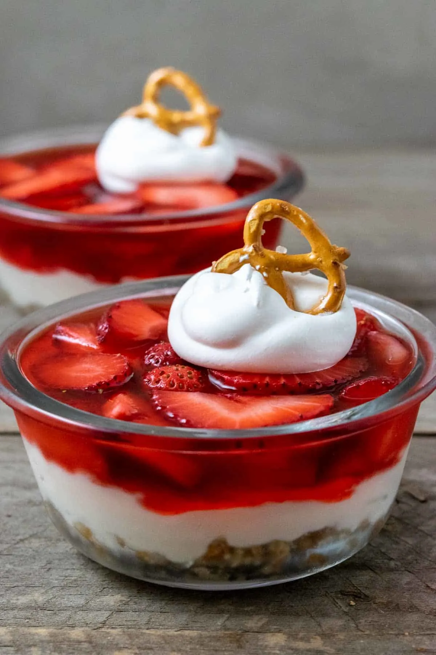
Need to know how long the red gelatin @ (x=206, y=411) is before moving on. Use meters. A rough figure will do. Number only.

0.09

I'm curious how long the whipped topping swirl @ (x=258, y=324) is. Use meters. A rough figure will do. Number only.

0.05

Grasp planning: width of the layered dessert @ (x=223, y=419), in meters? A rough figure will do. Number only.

0.09

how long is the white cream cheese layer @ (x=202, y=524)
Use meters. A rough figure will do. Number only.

0.08

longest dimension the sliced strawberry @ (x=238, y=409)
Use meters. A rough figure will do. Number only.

0.04

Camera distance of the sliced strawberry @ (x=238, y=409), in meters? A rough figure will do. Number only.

0.32

